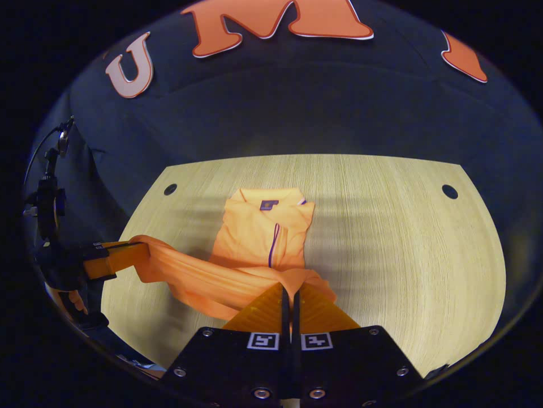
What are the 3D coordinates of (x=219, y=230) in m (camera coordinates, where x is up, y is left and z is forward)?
(-0.064, 0.114, 0.381)

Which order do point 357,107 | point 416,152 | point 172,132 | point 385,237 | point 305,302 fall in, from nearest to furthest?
point 305,302, point 385,237, point 357,107, point 416,152, point 172,132

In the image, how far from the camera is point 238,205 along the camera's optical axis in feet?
1.312

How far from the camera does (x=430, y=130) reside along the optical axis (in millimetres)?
283

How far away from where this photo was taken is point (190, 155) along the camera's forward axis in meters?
0.573

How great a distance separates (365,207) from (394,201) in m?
0.075

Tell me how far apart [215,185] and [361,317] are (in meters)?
0.493

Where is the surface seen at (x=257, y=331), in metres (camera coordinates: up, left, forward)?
(-0.076, 0.009, 0.073)

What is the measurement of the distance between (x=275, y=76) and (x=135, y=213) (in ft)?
2.066

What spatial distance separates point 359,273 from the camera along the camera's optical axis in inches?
9.75

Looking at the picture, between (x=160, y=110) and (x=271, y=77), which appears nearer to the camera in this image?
(x=271, y=77)

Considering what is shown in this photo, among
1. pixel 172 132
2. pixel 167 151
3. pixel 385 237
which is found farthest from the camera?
pixel 167 151

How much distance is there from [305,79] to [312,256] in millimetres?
394

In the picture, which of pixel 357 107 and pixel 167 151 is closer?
pixel 357 107

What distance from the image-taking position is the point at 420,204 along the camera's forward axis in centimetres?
30.3

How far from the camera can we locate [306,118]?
15.09 inches

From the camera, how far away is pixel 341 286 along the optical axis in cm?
24.1

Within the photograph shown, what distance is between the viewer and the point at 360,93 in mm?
280

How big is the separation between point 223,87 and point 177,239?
1.368 ft

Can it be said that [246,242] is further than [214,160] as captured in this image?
No

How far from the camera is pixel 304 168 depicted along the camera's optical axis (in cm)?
47.1

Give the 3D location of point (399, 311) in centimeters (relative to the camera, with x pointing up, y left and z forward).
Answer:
(-18.9, -19.2, 17.7)

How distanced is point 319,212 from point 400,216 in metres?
0.174
